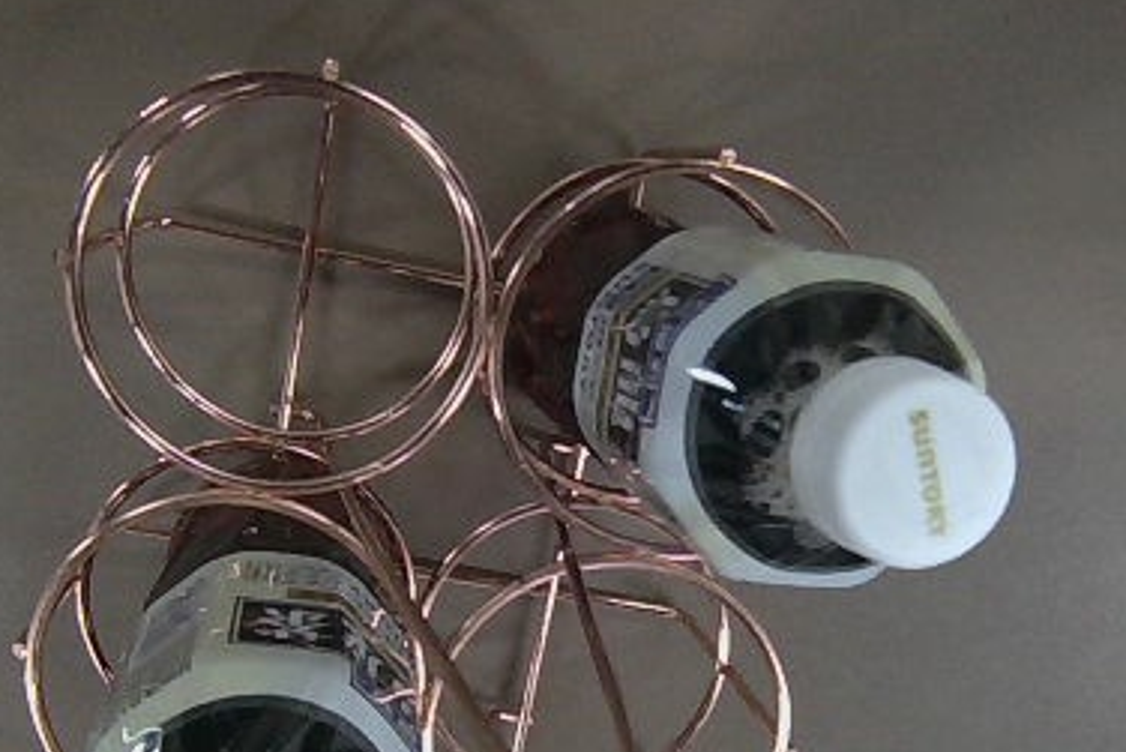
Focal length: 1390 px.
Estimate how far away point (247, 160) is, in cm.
38.8
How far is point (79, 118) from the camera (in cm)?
38.1
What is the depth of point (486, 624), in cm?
43.3
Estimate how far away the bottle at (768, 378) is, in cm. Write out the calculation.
Physical size: about 6.0 cm
Opposite edges: (723, 572), (799, 245)
Apparent size = sqrt((799 - 723)^2 + (572 - 245)^2) = 336 px
Distance = focal length * physical size / apparent size = 1390 * 6.0 / 336 = 24.8 cm
